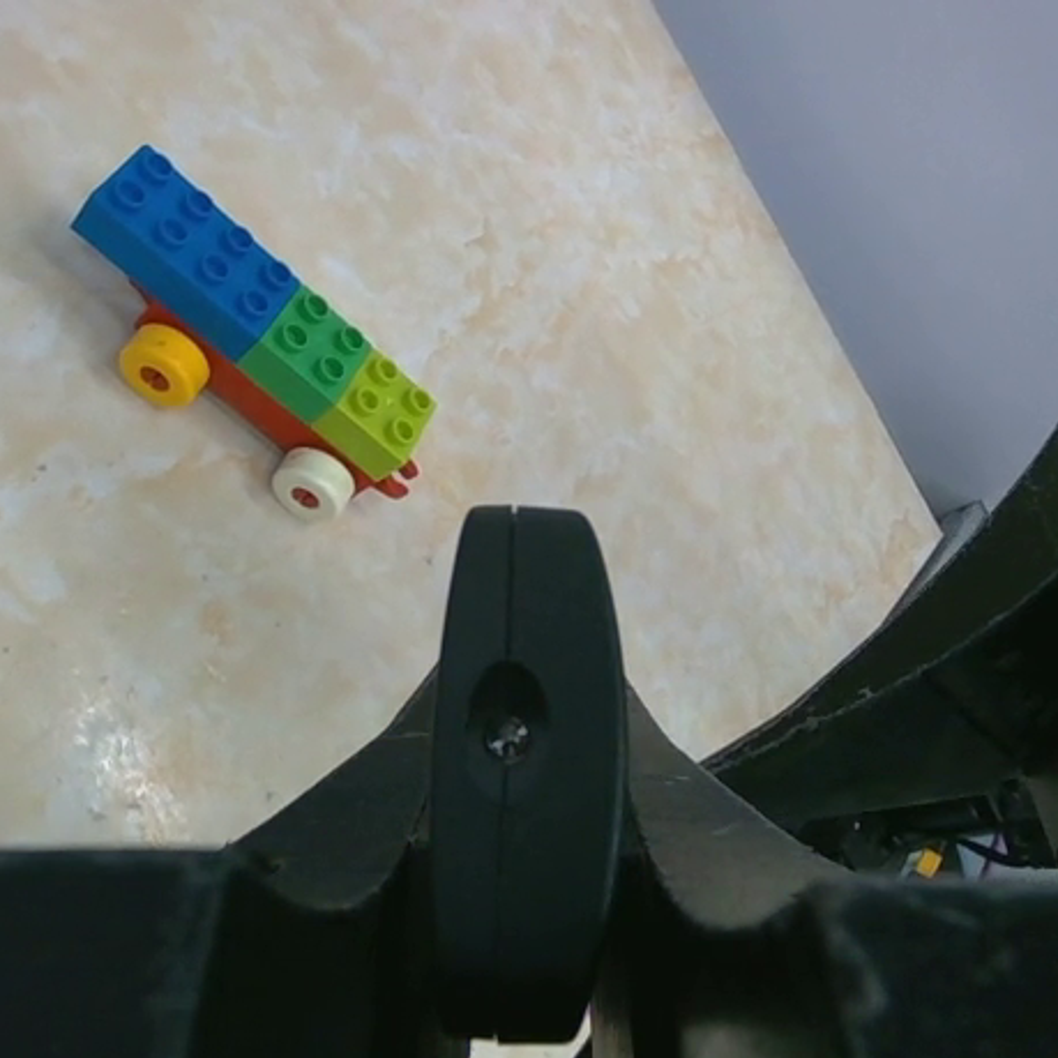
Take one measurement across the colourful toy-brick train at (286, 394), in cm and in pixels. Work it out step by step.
Physical span ~ 14.0 cm
Edge pixels: (81, 213), (400, 495)
Span in pixels = sqrt((400 - 81)**2 + (495 - 213)**2) = 426 px
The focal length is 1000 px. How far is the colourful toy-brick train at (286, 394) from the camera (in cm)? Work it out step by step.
Depth = focal length * physical span / span in pixels = 1000 * 14.0 / 426 = 32.9 cm
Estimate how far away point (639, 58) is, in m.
0.64
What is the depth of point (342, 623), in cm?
36.5
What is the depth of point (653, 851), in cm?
8.0
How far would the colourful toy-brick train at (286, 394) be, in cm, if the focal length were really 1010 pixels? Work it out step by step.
Depth = focal length * physical span / span in pixels = 1010 * 14.0 / 426 = 33.2 cm
